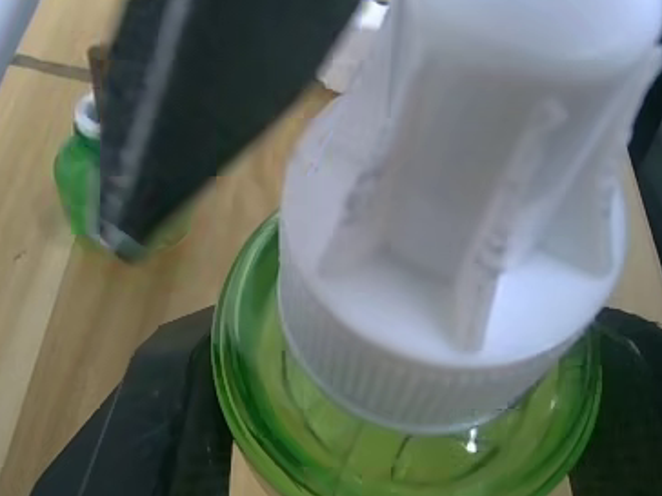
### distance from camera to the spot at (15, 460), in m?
about 0.218 metres

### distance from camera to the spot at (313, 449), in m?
about 0.069 metres

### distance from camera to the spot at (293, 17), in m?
about 0.076 metres

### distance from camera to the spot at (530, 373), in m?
about 0.059 metres

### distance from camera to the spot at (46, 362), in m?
about 0.239 metres

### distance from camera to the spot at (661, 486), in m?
about 0.063 metres

